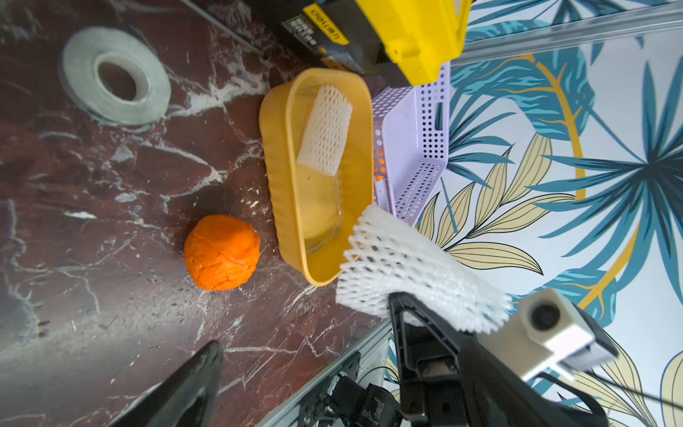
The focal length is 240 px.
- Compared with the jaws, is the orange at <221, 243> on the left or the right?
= left
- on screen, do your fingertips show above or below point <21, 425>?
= above
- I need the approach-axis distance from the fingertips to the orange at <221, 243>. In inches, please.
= 4.5
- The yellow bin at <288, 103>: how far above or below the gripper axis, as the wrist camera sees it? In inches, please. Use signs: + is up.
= 2.9
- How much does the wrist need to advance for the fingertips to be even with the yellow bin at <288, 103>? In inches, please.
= 7.1
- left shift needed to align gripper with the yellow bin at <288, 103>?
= yes
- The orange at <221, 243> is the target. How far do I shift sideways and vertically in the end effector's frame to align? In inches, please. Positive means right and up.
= -4.1, -1.1
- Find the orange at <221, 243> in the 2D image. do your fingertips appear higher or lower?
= lower
